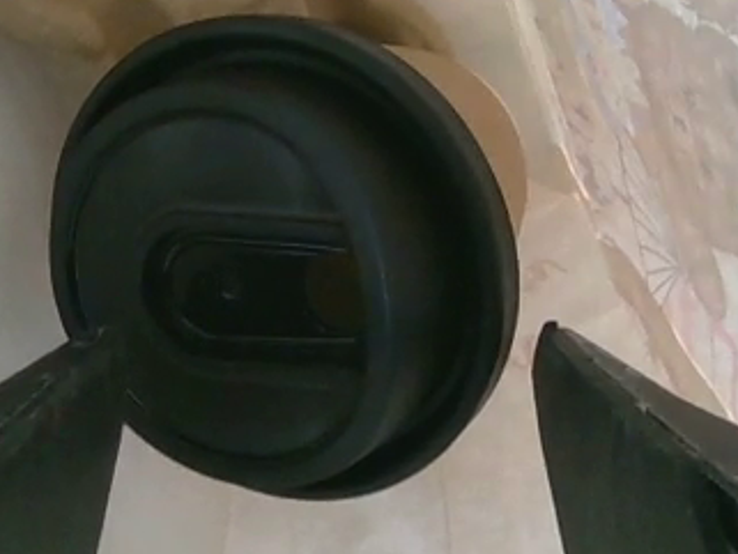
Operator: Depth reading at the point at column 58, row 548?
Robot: 11.7 cm
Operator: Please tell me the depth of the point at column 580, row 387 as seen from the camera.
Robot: 12.9 cm
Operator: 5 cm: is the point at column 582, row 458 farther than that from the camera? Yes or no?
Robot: yes
